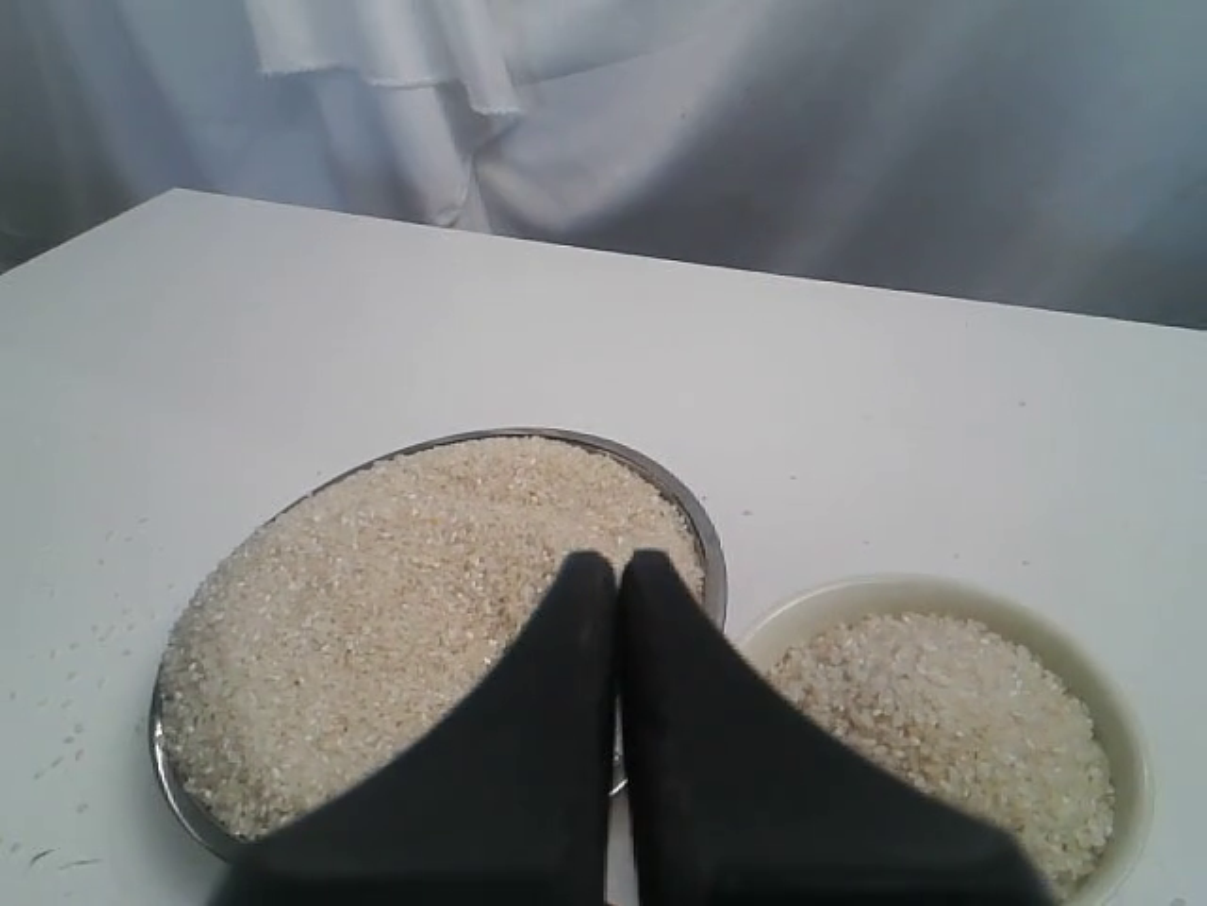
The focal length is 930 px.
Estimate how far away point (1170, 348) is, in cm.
50.1
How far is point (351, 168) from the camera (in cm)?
106.6
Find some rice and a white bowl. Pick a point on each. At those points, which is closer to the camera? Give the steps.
Rice: pixel (363, 612), depth ≈ 37.8 cm
White bowl: pixel (853, 599), depth ≈ 33.3 cm
Compare the depths: 33.3 < 37.8
Closer to the camera: white bowl
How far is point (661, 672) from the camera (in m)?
0.091
